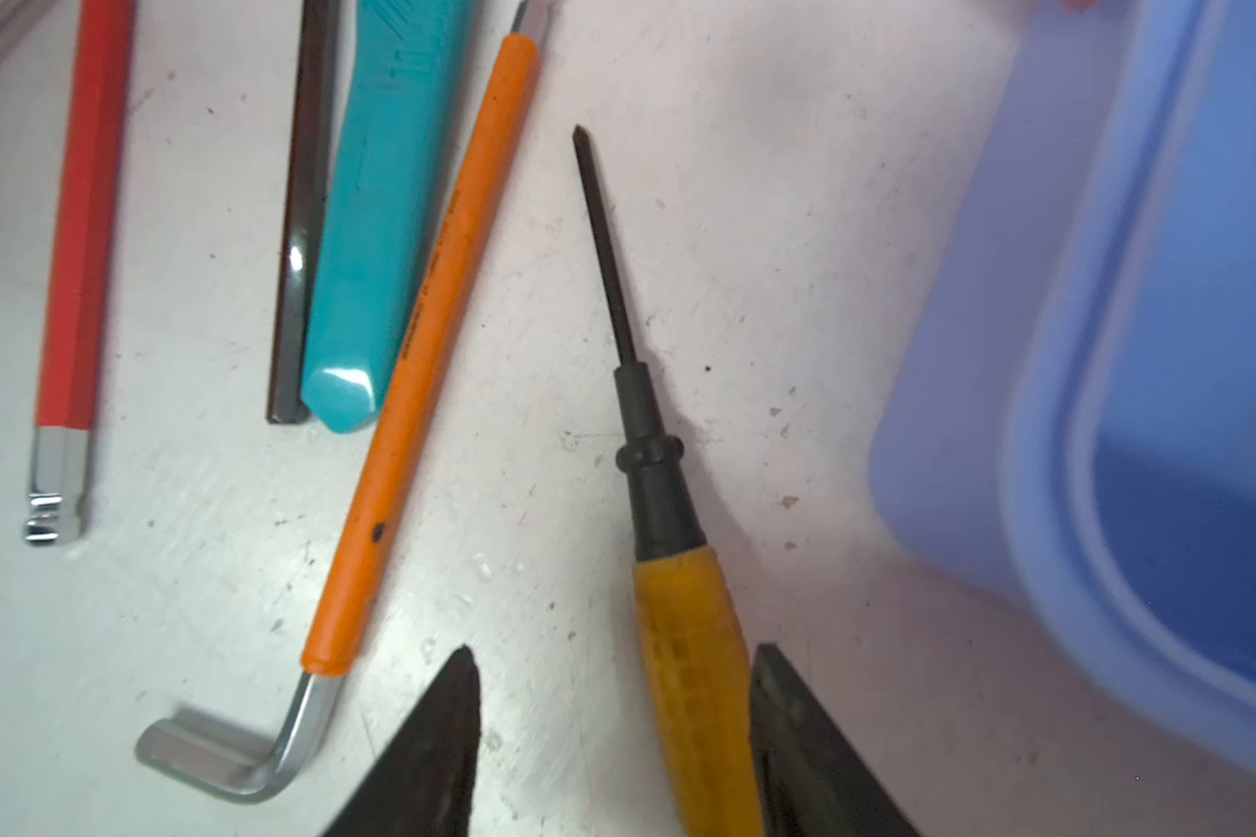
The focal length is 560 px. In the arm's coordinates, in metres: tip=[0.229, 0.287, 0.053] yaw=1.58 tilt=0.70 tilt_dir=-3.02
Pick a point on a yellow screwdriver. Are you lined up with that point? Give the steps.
Yellow screwdriver: at (690, 692)
Going straight down, the gripper lands at: (613, 625)
Error right in the picture ≈ 0.017 m
Error up in the picture ≈ -0.008 m
Picture right, in the arm's axes = (cos(yaw), sin(yaw)) = (cos(1.58), sin(1.58)) = (-0.009, 1.000)
Picture up, in the arm's axes = (-sin(yaw), cos(yaw)) = (-1.000, -0.009)
Move = error right × picture right + error up × picture up = 0.017 × (-0.009, 1.000) + (-0.008) × (-1.000, -0.009) = (0.008, 0.017) m
Goal = tip + move = (0.229, 0.287) + (0.008, 0.017) = (0.237, 0.304) m
Distance to move = √(0.008² + 0.017²) = 0.019 m
Lined up (within 0.02 m)? 0.019 < 0.02, so yes
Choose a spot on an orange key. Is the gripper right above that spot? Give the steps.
Orange key: at (426, 337)
Going straight down, the gripper lands at: (613, 625)
Error right in the picture ≈ -0.045 m
Error up in the picture ≈ 0.063 m
Picture right, in the arm's axes = (cos(yaw), sin(yaw)) = (cos(1.58), sin(1.58)) = (-0.009, 1.000)
Picture up, in the arm's axes = (-sin(yaw), cos(yaw)) = (-1.000, -0.009)
Move = error right × picture right + error up × picture up = -0.045 × (-0.009, 1.000) + 0.063 × (-1.000, -0.009) = (-0.063, -0.046) m
Goal = tip + move = (0.229, 0.287) + (-0.063, -0.046) = (0.166, 0.241) m
Distance to move = √((-0.063)² + (-0.046)²) = 0.078 m
Lined up (within 0.02 m)? 0.078 ≥ 0.02, so no
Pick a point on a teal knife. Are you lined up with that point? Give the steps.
Teal knife: at (389, 188)
Going straight down, the gripper lands at: (613, 625)
Error right in the picture ≈ -0.056 m
Error up in the picture ≈ 0.101 m
Picture right, in the arm's axes = (cos(yaw), sin(yaw)) = (cos(1.58), sin(1.58)) = (-0.009, 1.000)
Picture up, in the arm's axes = (-sin(yaw), cos(yaw)) = (-1.000, -0.009)
Move = error right × picture right + error up × picture up = -0.056 × (-0.009, 1.000) + 0.101 × (-1.000, -0.009) = (-0.100, -0.057) m
Goal = tip + move = (0.229, 0.287) + (-0.100, -0.057) = (0.129, 0.230) m
Distance to move = √((-0.100)² + (-0.057)²) = 0.115 m
Lined up (within 0.02 m)? 0.115 ≥ 0.02, so no
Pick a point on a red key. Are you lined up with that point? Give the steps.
Red key: at (85, 206)
Going straight down, the gripper lands at: (613, 625)
Error right in the picture ≈ -0.144 m
Error up in the picture ≈ 0.101 m
Picture right, in the arm's axes = (cos(yaw), sin(yaw)) = (cos(1.58), sin(1.58)) = (-0.009, 1.000)
Picture up, in the arm's axes = (-sin(yaw), cos(yaw)) = (-1.000, -0.009)
Move = error right × picture right + error up × picture up = -0.144 × (-0.009, 1.000) + 0.101 × (-1.000, -0.009) = (-0.100, -0.145) m
Goal = tip + move = (0.229, 0.287) + (-0.100, -0.145) = (0.129, 0.142) m
Distance to move = √((-0.100)² + (-0.145)²) = 0.176 m
Lined up (within 0.02 m)? 0.176 ≥ 0.02, so no
